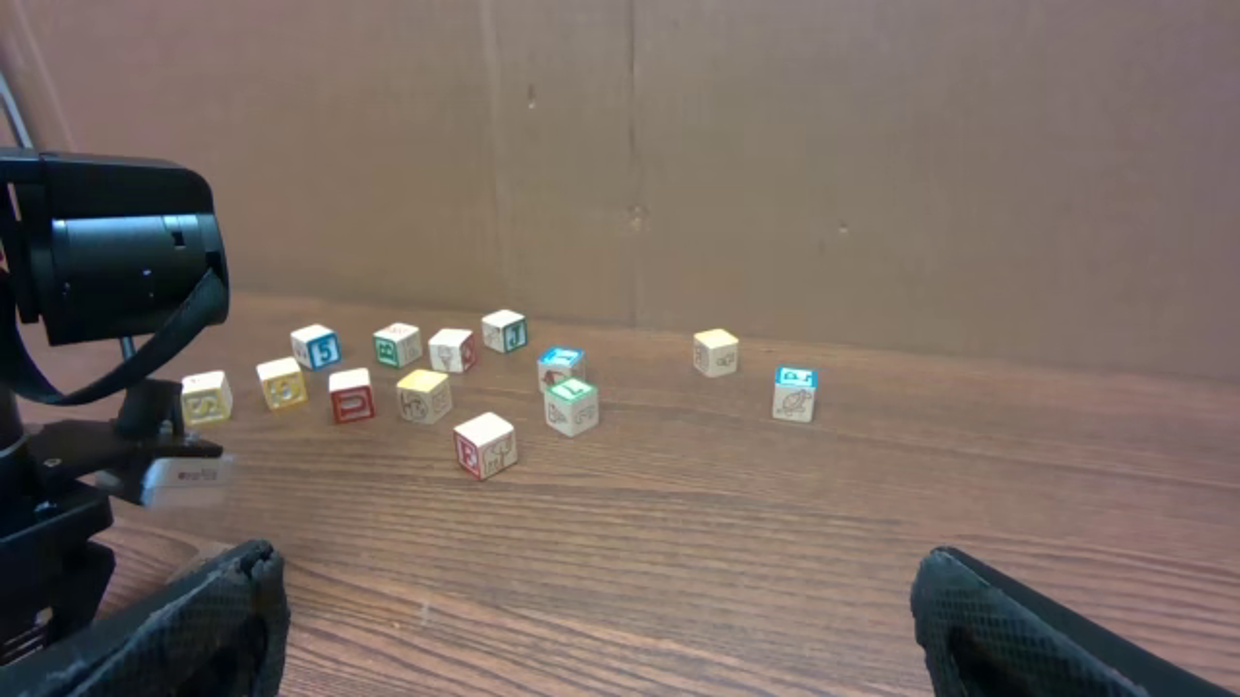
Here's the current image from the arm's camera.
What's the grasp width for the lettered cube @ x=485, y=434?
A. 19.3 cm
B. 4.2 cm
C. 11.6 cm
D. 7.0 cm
B.
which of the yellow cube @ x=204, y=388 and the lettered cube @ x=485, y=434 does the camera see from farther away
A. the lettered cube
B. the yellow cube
B.
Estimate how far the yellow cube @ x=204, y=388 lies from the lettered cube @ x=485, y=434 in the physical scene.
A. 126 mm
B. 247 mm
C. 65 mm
B.
